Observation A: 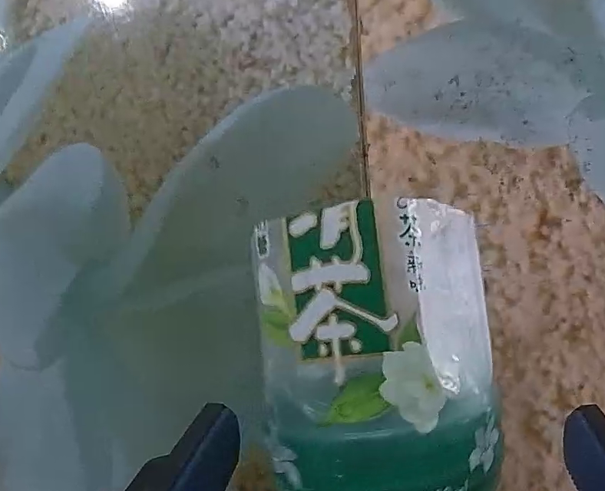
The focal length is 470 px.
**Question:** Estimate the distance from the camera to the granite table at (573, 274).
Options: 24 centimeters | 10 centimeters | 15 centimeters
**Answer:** 15 centimeters

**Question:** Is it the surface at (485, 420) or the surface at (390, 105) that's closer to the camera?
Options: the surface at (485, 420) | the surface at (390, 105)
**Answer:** the surface at (485, 420)

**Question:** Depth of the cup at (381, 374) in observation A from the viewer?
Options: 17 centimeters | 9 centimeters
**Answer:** 9 centimeters

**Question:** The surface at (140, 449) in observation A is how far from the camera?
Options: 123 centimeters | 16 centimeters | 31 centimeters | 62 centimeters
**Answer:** 16 centimeters

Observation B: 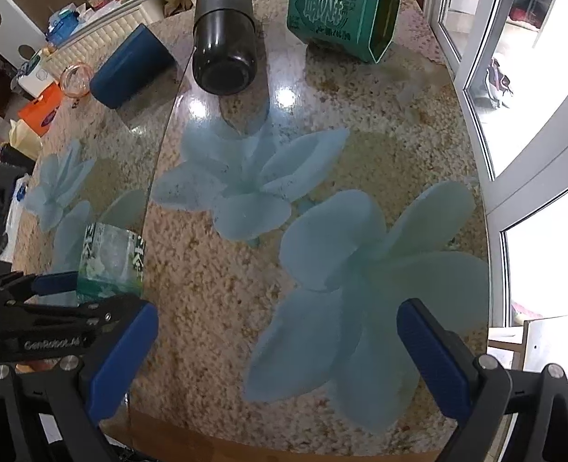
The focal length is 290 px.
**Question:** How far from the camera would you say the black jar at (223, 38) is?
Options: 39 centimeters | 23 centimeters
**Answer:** 23 centimeters

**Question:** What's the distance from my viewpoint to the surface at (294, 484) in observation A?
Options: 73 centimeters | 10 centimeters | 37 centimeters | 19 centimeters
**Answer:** 10 centimeters

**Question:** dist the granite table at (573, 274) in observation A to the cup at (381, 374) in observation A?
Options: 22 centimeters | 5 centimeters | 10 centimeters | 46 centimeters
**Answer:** 10 centimeters

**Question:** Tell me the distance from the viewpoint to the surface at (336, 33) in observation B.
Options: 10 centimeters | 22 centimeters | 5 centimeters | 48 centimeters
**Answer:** 22 centimeters

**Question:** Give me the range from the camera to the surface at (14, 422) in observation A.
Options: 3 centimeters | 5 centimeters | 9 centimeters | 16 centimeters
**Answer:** 16 centimeters

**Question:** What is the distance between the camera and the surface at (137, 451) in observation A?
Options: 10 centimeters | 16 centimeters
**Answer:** 16 centimeters

